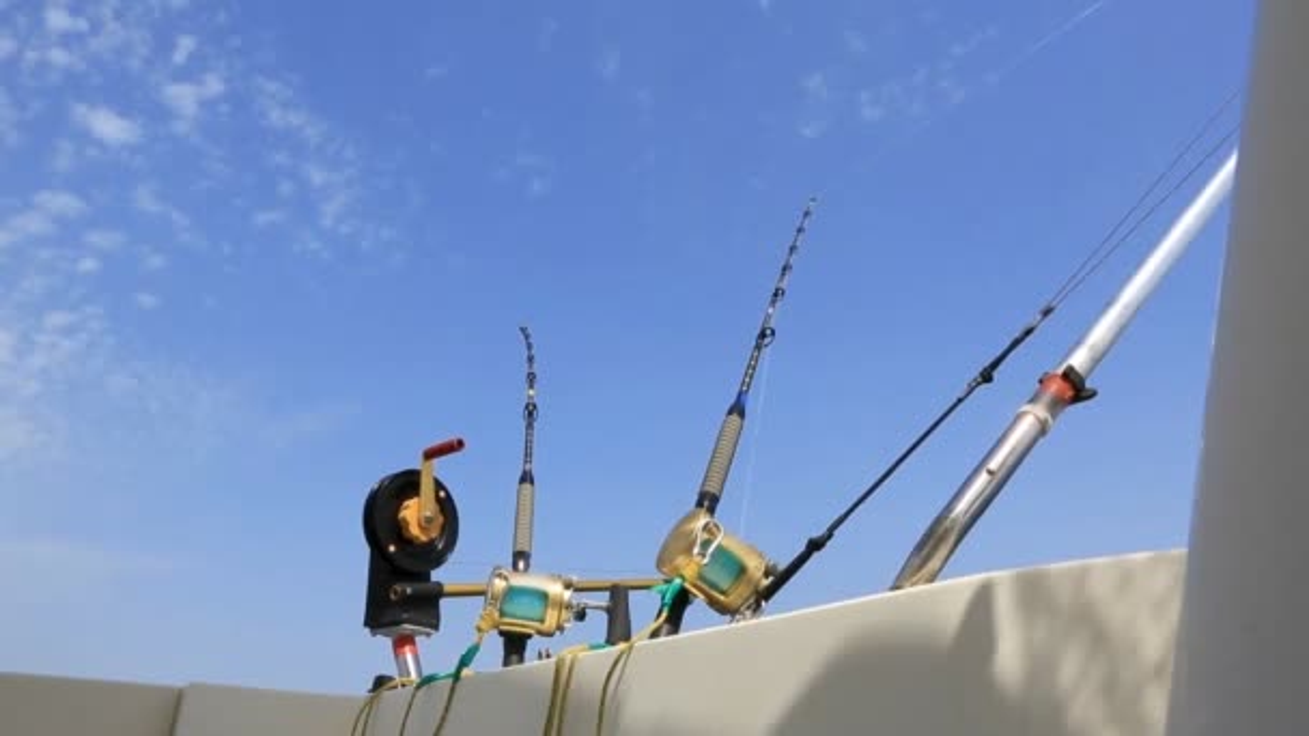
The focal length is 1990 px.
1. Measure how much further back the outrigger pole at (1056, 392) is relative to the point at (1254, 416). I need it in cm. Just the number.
121
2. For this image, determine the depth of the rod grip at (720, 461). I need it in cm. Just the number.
316
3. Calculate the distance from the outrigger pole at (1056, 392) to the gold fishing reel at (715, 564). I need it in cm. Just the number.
53
